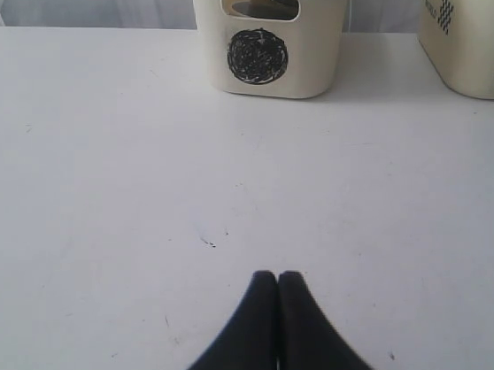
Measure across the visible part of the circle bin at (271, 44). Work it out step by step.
Actual span ≈ 14.8 cm
Edge pixels: (203, 46), (338, 46)
Apparent span = 338 - 203 = 135 px
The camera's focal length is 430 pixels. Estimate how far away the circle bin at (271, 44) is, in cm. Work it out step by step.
Distance = focal length · actual span / apparent span = 430 · 14.8 / 135 = 47.1 cm
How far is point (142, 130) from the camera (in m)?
0.45
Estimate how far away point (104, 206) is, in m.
0.36
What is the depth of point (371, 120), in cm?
47.6
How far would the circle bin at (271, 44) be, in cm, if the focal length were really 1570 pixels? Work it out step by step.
Distance = focal length · actual span / apparent span = 1570 · 14.8 / 135 = 172.1 cm
